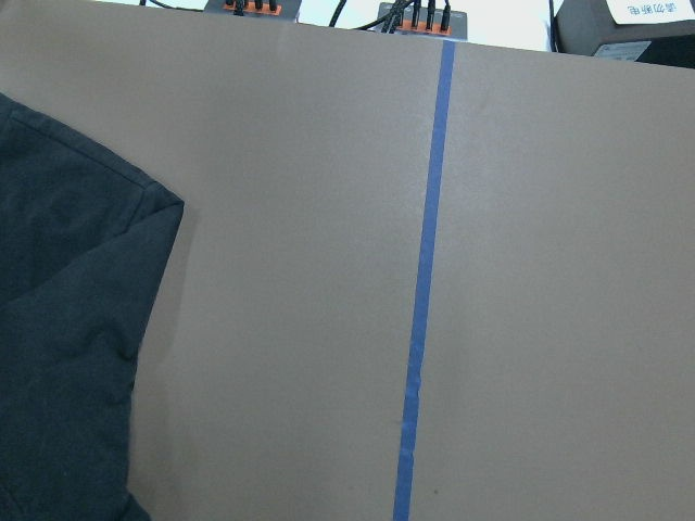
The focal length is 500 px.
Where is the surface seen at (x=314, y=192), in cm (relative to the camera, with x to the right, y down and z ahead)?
(-2.6, -5.0, 37.8)

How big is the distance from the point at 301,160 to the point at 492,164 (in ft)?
0.482

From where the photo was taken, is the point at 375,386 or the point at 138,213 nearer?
the point at 375,386

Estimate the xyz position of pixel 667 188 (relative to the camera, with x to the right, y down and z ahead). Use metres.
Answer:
(0.244, -0.054, 0.384)

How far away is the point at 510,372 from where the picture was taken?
0.344 m

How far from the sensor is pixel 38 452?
321 mm

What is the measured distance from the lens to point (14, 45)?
0.407 metres

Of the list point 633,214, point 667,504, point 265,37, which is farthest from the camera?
point 265,37

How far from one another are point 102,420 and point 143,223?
0.136m

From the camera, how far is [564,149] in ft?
1.282

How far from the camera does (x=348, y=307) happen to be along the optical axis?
0.354 m

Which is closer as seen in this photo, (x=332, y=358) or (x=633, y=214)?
(x=332, y=358)

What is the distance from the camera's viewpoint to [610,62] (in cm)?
41.3

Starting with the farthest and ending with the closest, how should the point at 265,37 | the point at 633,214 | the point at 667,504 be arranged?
1. the point at 265,37
2. the point at 633,214
3. the point at 667,504

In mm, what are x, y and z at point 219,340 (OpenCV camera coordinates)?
(-89, 56, 347)

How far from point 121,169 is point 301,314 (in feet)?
0.572

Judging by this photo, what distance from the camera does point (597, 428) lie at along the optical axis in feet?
1.100

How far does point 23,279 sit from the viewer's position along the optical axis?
357mm

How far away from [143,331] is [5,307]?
10.0 centimetres

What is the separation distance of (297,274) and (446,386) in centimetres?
13.0

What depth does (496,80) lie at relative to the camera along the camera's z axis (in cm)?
40.6

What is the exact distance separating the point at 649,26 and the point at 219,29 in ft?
1.275
